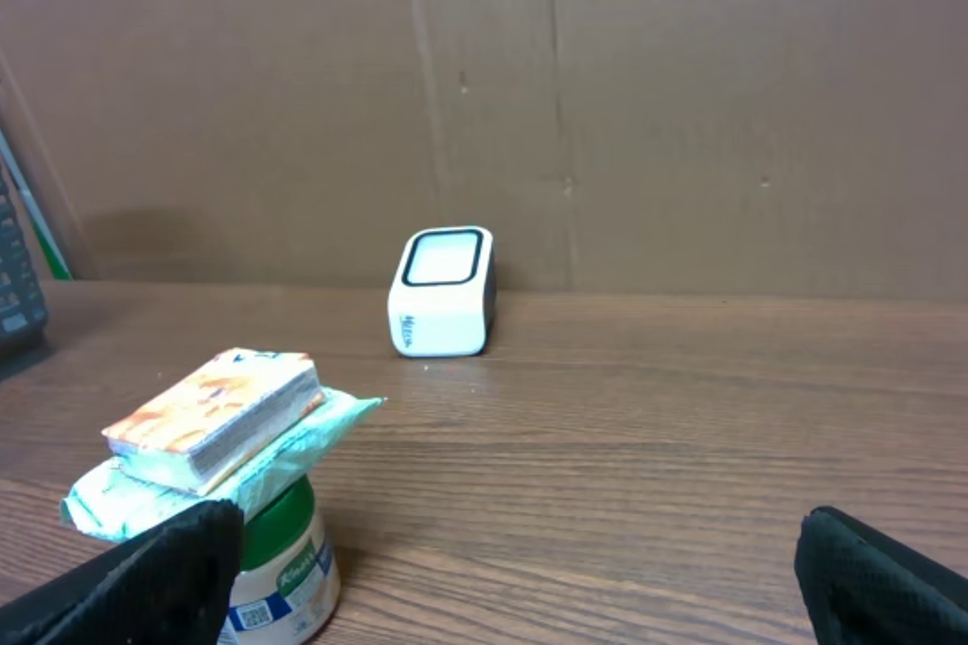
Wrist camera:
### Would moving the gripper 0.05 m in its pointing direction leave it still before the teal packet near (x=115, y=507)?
yes

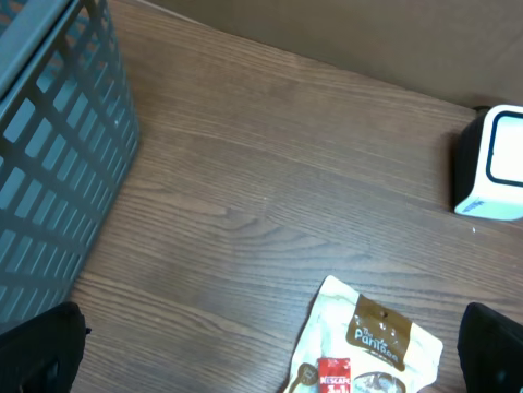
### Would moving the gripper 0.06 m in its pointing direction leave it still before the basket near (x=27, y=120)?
yes

